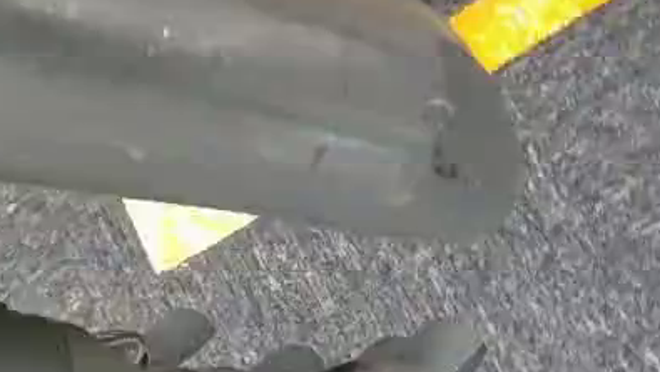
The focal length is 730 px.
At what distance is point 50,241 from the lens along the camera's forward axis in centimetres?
79.0

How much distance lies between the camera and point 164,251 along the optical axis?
733 millimetres

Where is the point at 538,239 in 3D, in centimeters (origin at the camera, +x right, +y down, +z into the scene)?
(16.8, 4.4, 59.7)

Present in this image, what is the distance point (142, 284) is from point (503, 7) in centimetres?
44.1

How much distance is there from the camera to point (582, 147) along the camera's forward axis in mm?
588

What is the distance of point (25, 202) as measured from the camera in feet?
2.638

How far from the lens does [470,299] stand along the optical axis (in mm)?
616

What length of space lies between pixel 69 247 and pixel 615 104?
564 mm

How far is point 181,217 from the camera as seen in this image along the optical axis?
0.727 metres

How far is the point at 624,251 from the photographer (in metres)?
0.574

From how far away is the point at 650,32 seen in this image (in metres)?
0.572

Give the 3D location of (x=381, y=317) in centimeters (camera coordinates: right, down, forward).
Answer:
(4.5, 11.8, 64.5)

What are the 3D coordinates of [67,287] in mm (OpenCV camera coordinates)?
(-292, 113, 782)

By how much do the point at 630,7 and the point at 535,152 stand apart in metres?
0.130

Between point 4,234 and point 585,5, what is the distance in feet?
2.143

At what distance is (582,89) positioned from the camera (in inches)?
23.19
